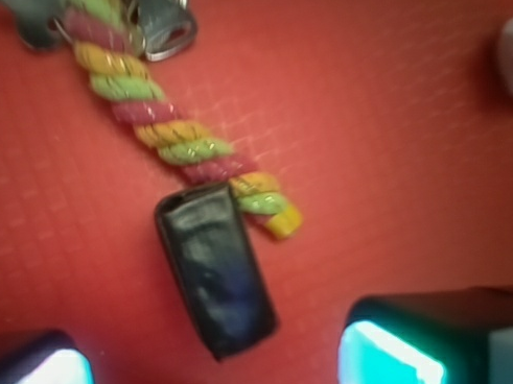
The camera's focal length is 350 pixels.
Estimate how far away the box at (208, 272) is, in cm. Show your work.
Real size ≈ 2.4 cm
Endpoints: (177, 284), (254, 256)
Size in the image = √((254 - 177)² + (284 - 256)²) = 82 px
Depth = focal length × real size / size in the image = 350 × 2.4 / 82 = 10.2 cm
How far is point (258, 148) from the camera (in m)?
0.138
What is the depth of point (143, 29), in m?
0.120
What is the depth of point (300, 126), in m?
0.141
